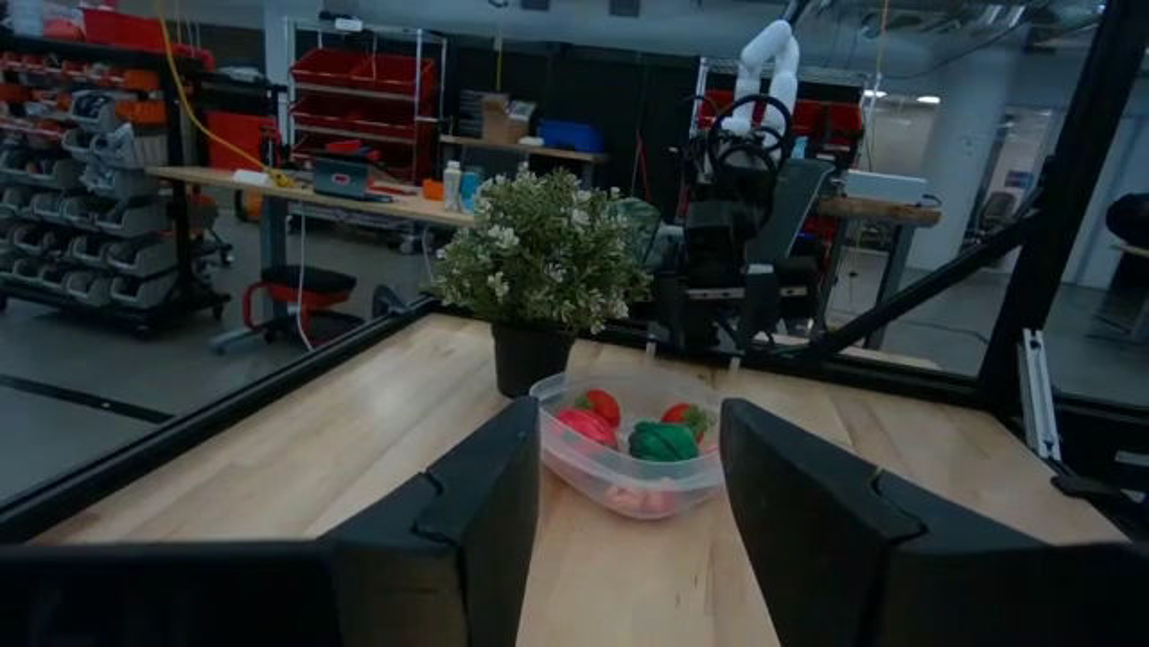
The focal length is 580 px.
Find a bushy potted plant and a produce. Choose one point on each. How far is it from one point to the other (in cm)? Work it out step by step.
Bushy potted plant: pixel (544, 272), depth ≈ 49.9 cm
Produce: pixel (665, 443), depth ≈ 43.5 cm
Difference across the image ≈ 16.3 cm
Depth difference = 49.9 − 43.5 = 6.4 cm
Total distance = √(difference across the image² + depth difference²) = √(16.3² + 6.4²) = 17.5 cm
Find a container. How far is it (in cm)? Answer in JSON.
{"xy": [649, 491], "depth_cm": 39.4}
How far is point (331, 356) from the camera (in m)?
0.606
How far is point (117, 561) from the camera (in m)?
0.034
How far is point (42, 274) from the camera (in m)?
2.698
